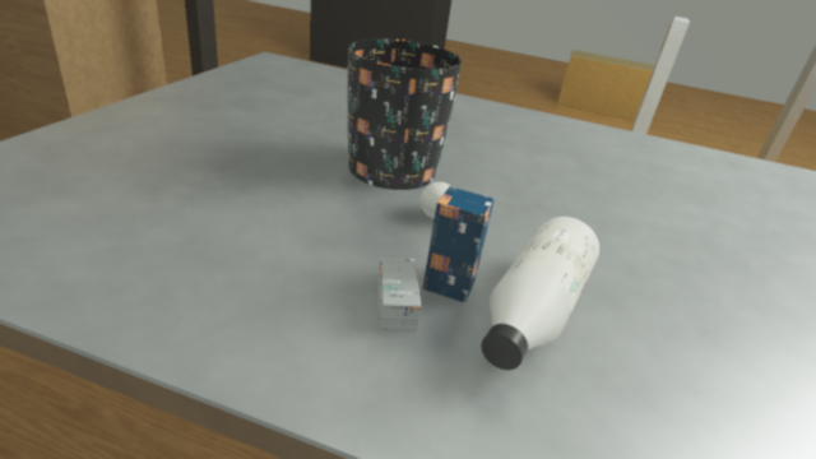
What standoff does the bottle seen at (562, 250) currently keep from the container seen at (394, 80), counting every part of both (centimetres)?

16.5

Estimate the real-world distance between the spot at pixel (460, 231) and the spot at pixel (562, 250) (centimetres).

8.7

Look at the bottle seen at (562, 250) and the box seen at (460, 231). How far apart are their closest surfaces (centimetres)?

2.3

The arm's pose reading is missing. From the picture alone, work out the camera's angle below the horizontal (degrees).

32

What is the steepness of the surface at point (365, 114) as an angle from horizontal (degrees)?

87

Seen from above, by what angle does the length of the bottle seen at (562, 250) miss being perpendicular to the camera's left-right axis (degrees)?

26

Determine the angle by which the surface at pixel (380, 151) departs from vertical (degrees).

4

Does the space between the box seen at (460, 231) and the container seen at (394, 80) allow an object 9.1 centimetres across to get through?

Yes.

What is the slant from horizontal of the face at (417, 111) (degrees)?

87

